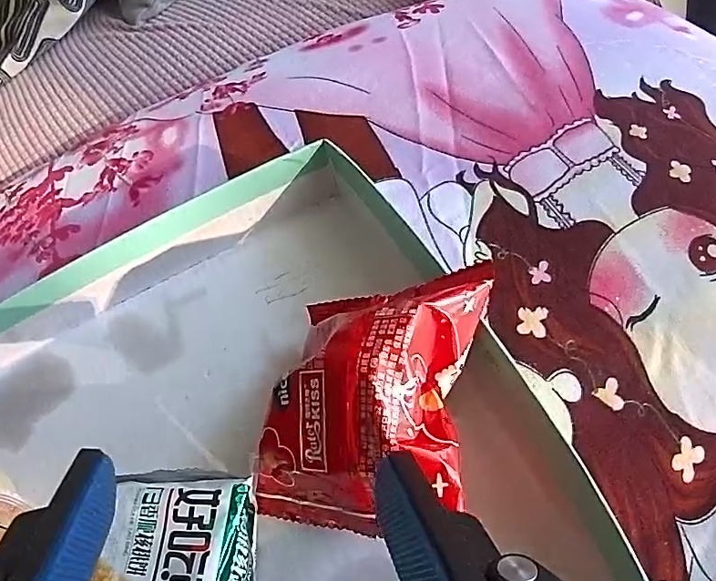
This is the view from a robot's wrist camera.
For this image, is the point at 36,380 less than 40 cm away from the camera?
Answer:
yes
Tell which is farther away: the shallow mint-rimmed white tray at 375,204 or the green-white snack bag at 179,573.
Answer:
the shallow mint-rimmed white tray
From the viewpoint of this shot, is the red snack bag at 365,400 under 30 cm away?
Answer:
yes
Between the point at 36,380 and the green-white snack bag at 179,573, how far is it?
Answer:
13.8 cm
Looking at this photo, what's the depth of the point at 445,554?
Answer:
8.1 cm
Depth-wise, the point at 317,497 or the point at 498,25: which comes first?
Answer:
the point at 317,497
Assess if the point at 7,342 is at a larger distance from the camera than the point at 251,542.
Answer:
yes
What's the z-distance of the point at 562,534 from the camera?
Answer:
14.5 cm
